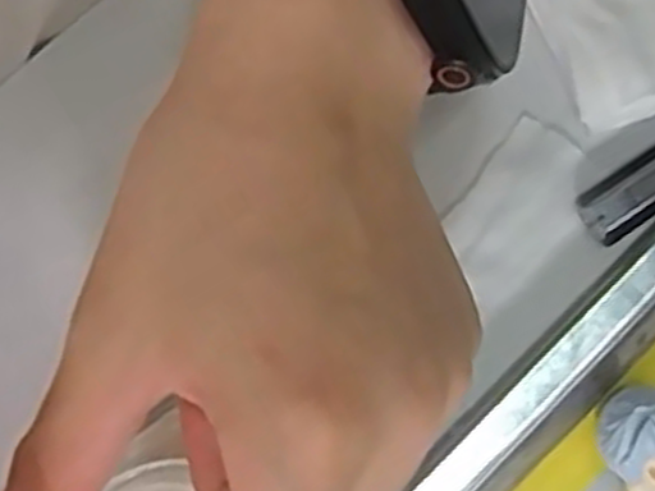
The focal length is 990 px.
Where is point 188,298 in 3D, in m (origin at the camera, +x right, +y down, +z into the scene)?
(-0.023, 0.009, 0.176)

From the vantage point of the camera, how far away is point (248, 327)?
0.553 feet

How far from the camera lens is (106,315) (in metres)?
0.188

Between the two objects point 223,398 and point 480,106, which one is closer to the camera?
point 223,398

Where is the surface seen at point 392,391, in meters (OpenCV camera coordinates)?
(0.012, 0.026, 0.174)

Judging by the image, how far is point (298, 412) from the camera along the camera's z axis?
0.163m

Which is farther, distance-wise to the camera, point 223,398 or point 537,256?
point 537,256

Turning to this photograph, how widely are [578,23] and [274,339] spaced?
14.3 cm

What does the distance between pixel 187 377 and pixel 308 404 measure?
2.8 cm

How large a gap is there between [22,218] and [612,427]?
16.0cm

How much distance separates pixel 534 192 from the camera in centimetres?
25.9

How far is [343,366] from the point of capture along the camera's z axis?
170 millimetres

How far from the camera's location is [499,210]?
0.260 m

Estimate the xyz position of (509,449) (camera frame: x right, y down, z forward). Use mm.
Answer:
(44, 49, 235)

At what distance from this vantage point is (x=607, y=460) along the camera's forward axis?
9.34 inches

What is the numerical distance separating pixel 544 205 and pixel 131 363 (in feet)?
0.397

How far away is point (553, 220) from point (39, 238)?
13.4cm

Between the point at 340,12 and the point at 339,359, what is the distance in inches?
2.68

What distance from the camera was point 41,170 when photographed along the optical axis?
27.4cm

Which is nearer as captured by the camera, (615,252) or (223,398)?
(223,398)

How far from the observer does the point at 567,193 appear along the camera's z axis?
0.258 meters
